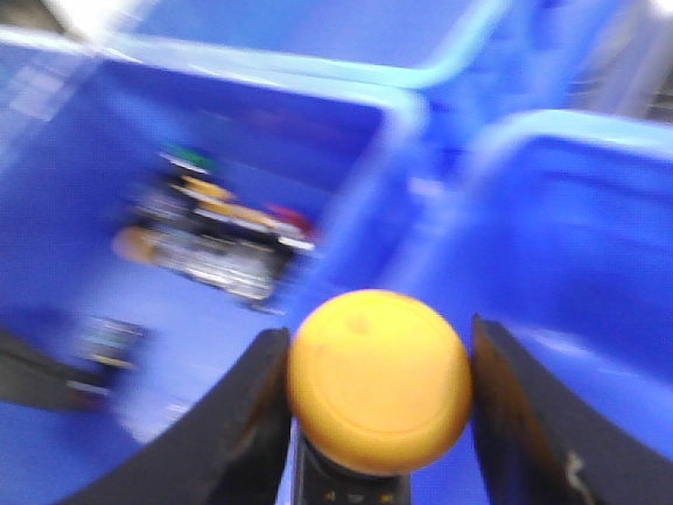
Prompt: I'd like to know the width of the yellow button at pixel <379, 379>.
Response: 3.2 centimeters

Prompt: what depth is the yellow button at pixel <379, 379> at
Response: 9.9 centimeters

